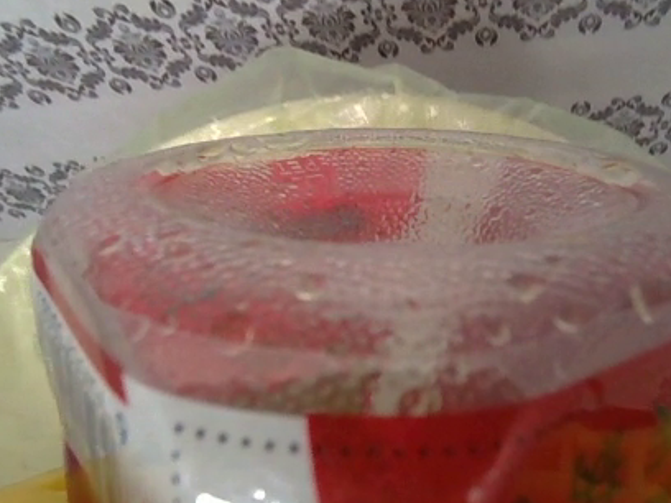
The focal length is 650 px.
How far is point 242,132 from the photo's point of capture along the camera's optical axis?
8.94 inches

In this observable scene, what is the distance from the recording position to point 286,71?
229 millimetres

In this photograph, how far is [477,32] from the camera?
371mm

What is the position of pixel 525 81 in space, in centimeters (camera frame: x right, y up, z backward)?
(12.2, 10.9, -40.5)

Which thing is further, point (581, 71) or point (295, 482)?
point (581, 71)

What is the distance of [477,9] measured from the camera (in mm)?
355

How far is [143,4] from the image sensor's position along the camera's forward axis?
0.371 meters

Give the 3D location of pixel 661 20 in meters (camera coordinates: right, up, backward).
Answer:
(0.188, 0.133, -0.353)

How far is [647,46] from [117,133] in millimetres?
363

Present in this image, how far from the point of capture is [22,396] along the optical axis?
242 millimetres

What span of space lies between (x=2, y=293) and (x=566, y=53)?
32.5 cm

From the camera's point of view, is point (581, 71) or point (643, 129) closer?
point (581, 71)

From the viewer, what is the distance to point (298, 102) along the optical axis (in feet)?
0.729

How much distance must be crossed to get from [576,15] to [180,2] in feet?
0.736

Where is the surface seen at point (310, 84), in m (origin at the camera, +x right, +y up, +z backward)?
(-0.008, 0.057, -0.222)

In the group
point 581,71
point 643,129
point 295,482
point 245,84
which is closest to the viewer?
point 295,482

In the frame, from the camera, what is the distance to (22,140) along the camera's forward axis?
19.48 inches

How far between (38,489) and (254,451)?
47 mm

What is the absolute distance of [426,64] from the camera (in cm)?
39.7

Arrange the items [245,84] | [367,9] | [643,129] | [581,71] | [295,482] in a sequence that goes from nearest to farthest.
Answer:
[295,482]
[245,84]
[367,9]
[581,71]
[643,129]

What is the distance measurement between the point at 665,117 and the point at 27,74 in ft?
1.400

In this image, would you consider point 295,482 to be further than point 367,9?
No

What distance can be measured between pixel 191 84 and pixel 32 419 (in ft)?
0.820
